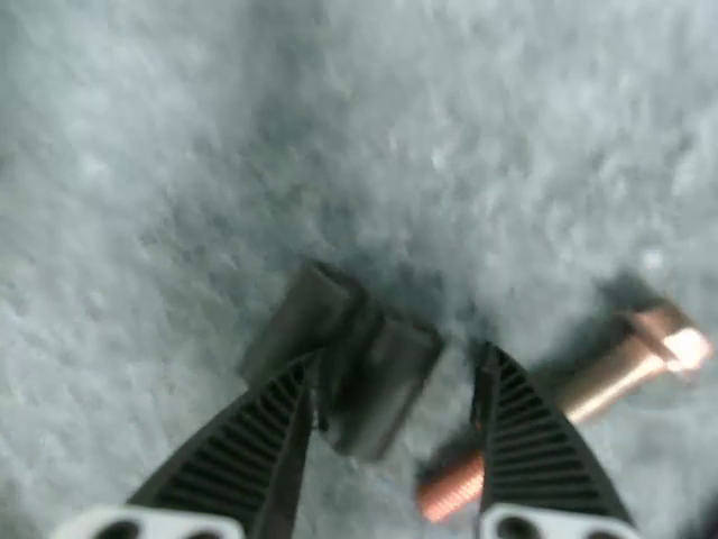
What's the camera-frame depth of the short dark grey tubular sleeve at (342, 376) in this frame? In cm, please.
The camera is 11.8 cm from the short dark grey tubular sleeve at (342, 376).
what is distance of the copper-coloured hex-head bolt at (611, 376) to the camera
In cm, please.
Approximately 10.4 cm.
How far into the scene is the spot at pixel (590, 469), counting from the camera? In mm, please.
Approximately 83 mm.
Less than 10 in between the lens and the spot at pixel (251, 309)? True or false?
true
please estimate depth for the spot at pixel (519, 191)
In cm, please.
Maybe 11.1 cm.
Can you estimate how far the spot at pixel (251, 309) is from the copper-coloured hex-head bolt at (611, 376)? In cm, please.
Straight line: 8.4 cm.
